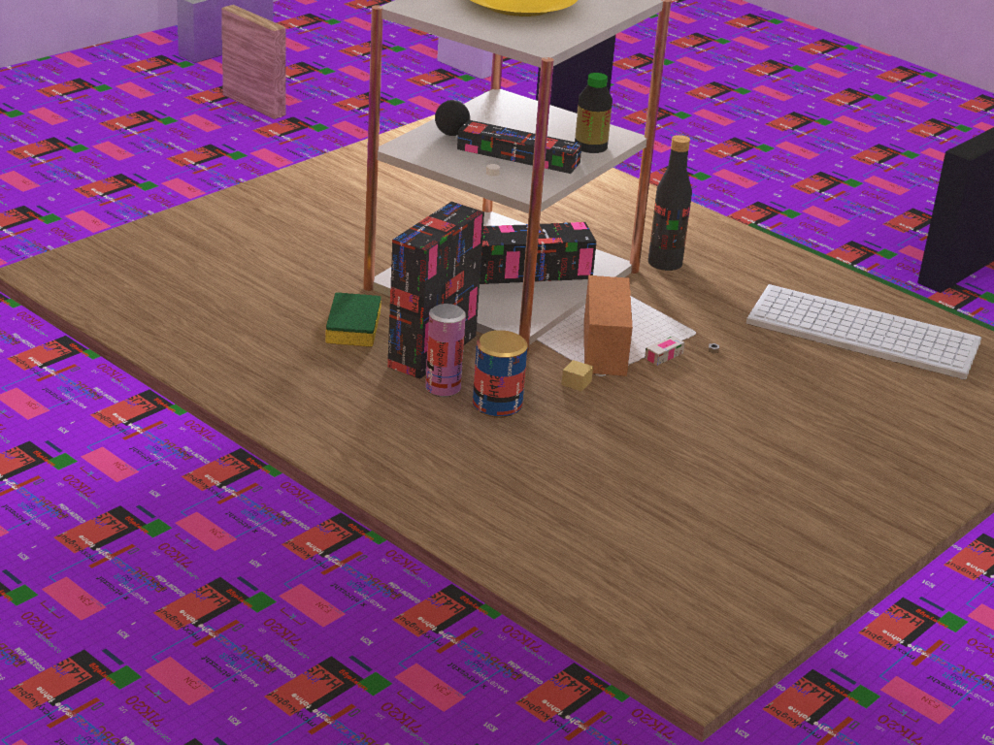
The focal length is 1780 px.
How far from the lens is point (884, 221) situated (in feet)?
16.717

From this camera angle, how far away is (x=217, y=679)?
325.3cm

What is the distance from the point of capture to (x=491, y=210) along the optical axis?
10.320 ft

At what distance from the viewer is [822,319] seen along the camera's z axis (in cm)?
288.3

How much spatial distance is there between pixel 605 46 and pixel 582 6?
1.746m

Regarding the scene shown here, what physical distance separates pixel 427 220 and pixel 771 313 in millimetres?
615

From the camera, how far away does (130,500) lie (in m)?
3.709

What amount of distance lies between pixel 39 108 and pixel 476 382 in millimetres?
3219

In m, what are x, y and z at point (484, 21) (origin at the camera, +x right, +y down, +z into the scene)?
(-0.018, -0.521, 2.638)

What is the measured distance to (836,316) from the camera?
9.496 ft

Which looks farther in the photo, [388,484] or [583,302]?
[583,302]

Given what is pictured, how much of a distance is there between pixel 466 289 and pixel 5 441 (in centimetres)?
156.1

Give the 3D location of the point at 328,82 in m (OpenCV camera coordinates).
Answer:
(-0.541, -0.931, 5.709)

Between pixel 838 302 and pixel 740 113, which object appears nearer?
pixel 838 302

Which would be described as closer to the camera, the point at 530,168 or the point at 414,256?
the point at 414,256

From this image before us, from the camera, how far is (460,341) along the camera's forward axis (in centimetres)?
259.6

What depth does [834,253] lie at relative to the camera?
192.90 inches
